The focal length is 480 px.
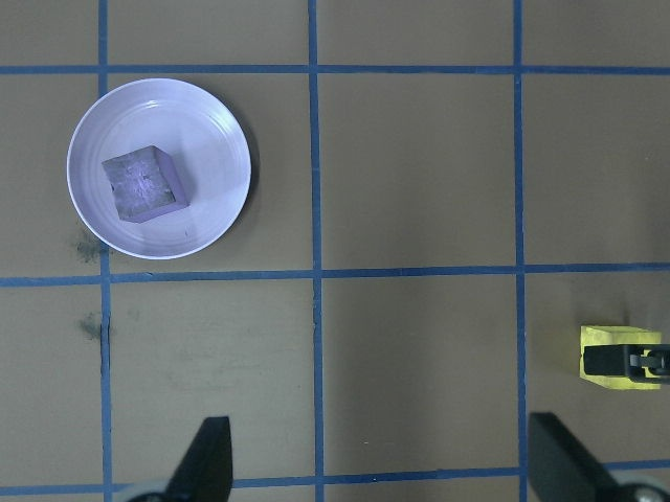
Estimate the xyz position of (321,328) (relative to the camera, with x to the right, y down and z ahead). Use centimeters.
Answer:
(-2.2, 9.4, 56.1)

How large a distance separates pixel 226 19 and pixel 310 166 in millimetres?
197

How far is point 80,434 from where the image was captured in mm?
546

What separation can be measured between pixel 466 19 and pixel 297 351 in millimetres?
440

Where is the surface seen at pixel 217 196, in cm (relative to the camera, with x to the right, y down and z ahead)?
(-14.1, -5.9, 55.3)

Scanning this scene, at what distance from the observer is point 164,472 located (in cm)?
55.0

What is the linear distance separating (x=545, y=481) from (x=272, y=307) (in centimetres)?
44.7

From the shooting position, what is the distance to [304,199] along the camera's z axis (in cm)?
56.2

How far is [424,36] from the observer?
22.50 inches

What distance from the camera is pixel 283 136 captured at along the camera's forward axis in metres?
0.562

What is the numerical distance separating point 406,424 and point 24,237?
48.6 cm

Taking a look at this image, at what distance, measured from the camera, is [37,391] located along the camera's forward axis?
0.545 meters

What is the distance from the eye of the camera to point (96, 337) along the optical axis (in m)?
0.549

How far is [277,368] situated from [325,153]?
256mm

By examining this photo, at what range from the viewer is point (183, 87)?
53.9 centimetres

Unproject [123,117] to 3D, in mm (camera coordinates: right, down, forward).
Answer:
(-246, -147, 545)

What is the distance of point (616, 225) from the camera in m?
0.578

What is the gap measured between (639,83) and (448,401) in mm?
446
